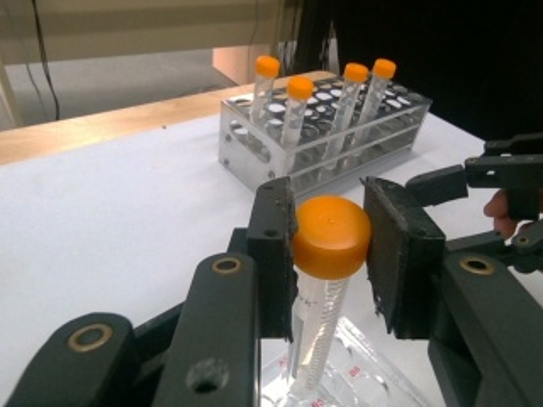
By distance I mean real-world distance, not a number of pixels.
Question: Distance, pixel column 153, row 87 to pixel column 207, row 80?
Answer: 329 mm

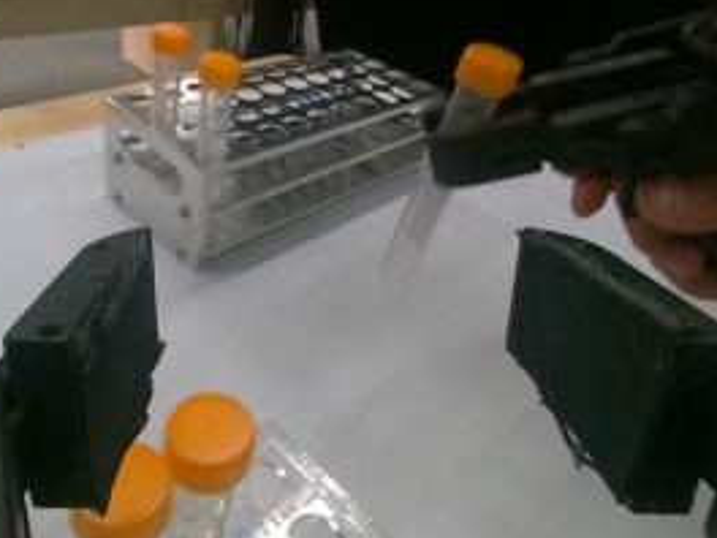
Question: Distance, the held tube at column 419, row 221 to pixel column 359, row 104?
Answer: 192 mm

